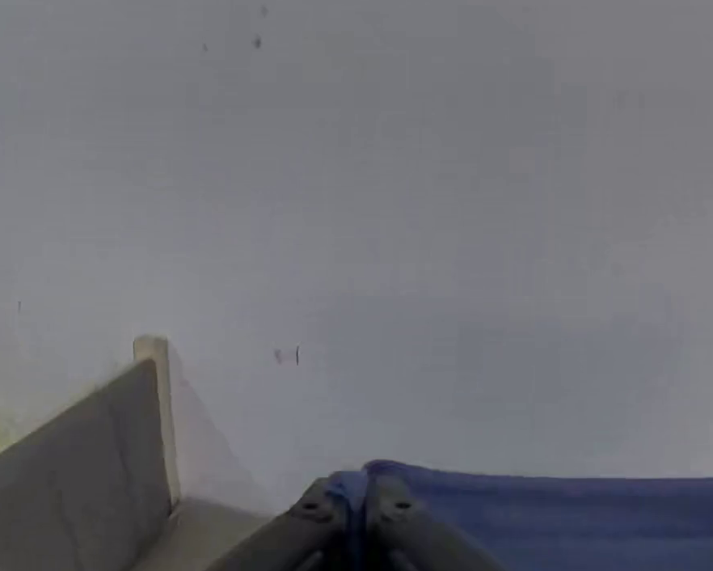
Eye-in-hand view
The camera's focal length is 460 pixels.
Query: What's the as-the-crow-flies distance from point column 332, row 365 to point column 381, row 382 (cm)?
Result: Approximately 9.0 cm.
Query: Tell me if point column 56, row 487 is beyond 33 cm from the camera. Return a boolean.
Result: True
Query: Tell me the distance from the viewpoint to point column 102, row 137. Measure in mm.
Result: Approximately 796 mm.
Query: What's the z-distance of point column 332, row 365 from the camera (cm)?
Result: Approximately 80.5 cm.
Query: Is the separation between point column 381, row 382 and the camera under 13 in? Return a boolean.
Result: False
